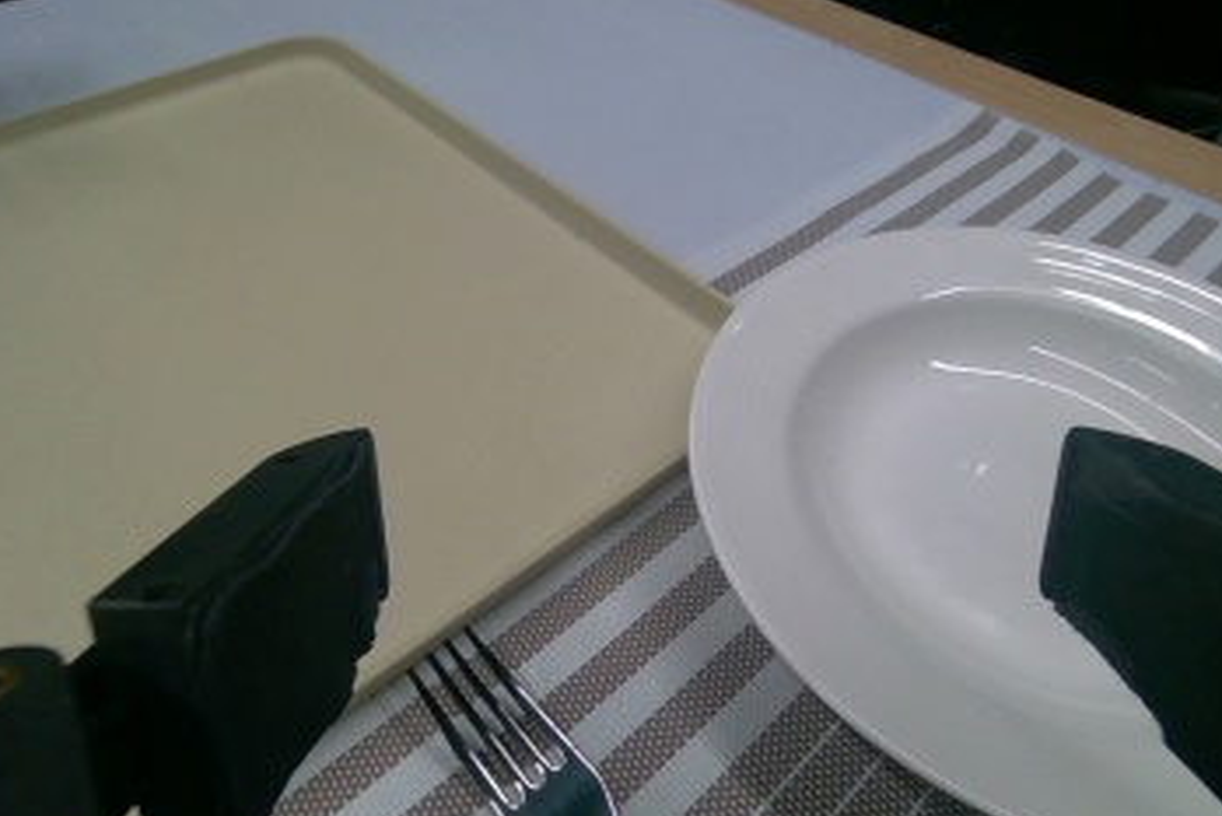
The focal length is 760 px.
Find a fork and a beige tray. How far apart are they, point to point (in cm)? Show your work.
Fork: pixel (544, 789), depth ≈ 18.6 cm
Beige tray: pixel (232, 264), depth ≈ 31.7 cm
Difference in the image plane ≈ 21.4 cm
Depth difference = 31.7 - 18.6 = 13.1 cm
Straight-line distance = √(difference in the image plane² + depth difference²) = √(21.4² + 13.1²) = 25.1 cm
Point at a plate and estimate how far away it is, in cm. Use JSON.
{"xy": [908, 365], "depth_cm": 26.5}
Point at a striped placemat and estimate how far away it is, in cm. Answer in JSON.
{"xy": [723, 751], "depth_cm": 19.4}
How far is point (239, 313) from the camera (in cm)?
29.8
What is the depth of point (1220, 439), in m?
0.240
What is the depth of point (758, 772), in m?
0.191
